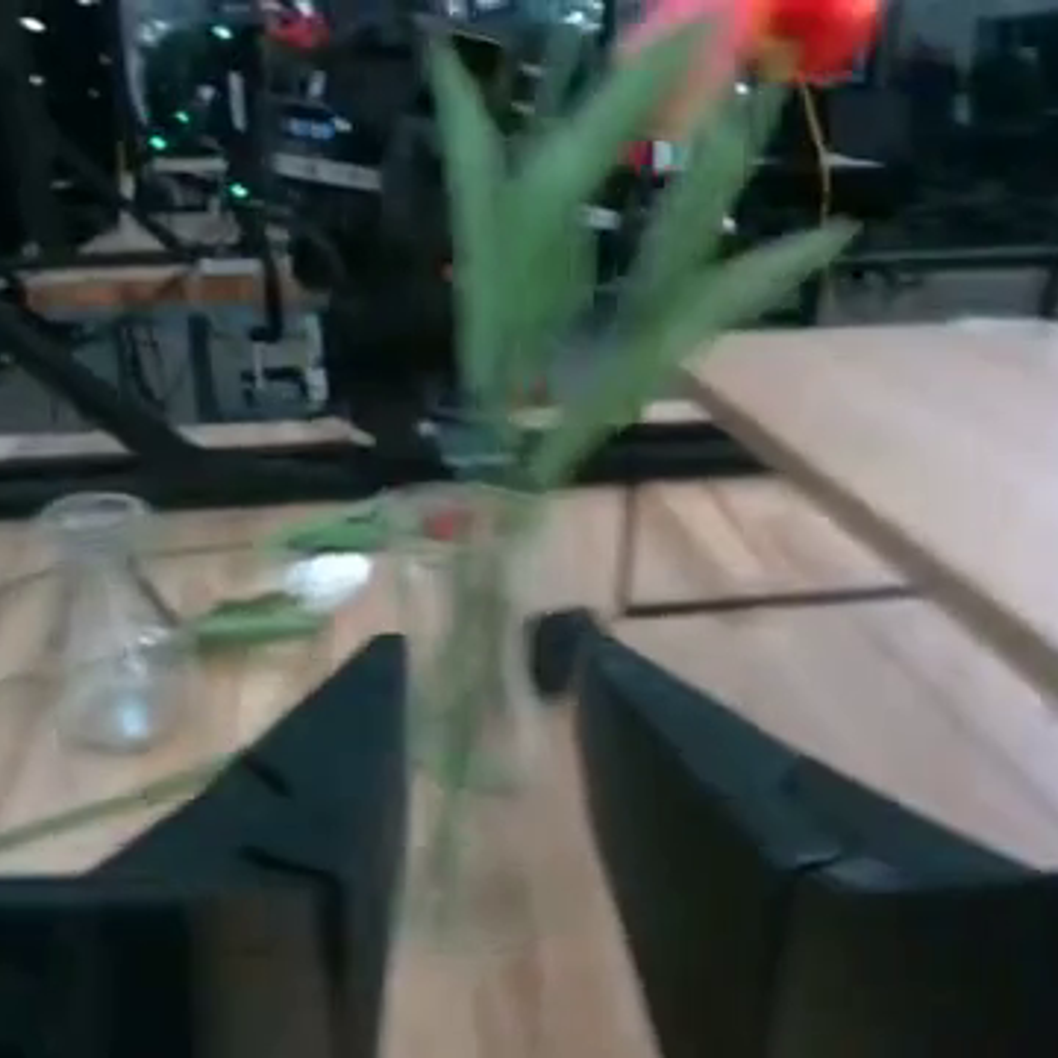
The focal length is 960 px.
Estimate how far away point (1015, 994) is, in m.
0.04
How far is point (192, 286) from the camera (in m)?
1.53
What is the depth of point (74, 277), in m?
1.56
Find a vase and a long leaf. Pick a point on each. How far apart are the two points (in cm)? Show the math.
Vase: at (119, 636), depth ≈ 41.6 cm
Long leaf: at (745, 289), depth ≈ 24.7 cm
Difference in the image plane ≈ 24.3 cm
Depth difference = 41.6 - 24.7 = 16.9 cm
Distance = √(difference in the image plane² + depth difference²) = √(24.3² + 16.9²) = 29.6 cm
